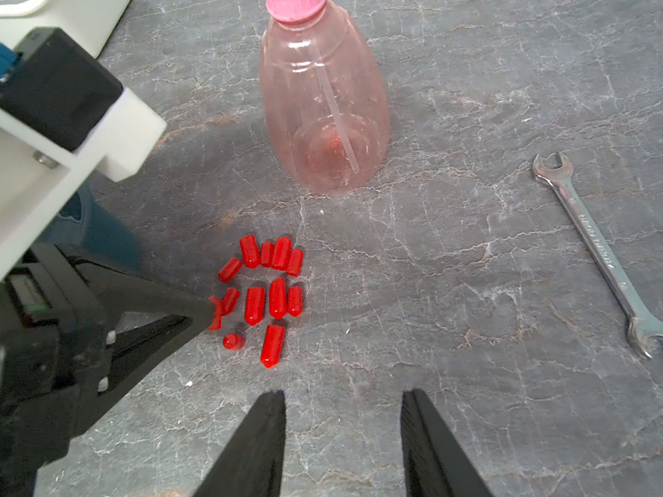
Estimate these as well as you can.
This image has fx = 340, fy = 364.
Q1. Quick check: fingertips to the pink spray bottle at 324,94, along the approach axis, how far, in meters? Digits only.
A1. 0.142

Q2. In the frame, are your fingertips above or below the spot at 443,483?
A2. above

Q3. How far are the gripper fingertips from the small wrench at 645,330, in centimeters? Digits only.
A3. 19.9

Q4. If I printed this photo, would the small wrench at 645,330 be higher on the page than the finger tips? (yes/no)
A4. yes

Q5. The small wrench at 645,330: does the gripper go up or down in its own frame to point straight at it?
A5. down

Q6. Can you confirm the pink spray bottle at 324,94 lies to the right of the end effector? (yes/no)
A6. no

